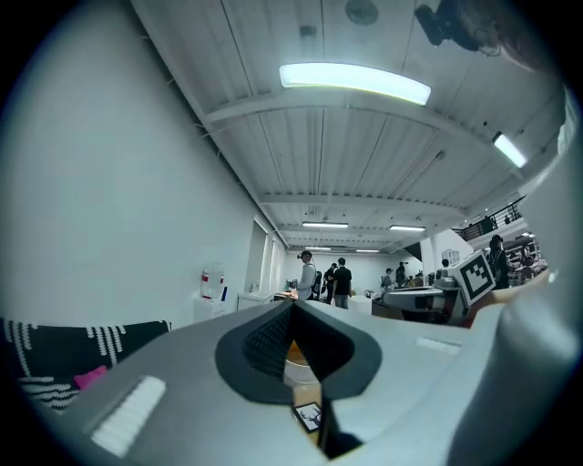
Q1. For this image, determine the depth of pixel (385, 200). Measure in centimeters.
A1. 257.3 centimeters.

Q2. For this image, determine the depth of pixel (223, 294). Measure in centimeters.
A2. 151.8 centimeters.

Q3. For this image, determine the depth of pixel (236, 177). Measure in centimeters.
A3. 222.5 centimeters.

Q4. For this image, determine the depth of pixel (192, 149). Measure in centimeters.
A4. 119.9 centimeters.

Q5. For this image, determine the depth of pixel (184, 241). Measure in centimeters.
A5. 122.7 centimeters.

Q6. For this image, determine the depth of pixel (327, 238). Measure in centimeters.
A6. 487.8 centimeters.

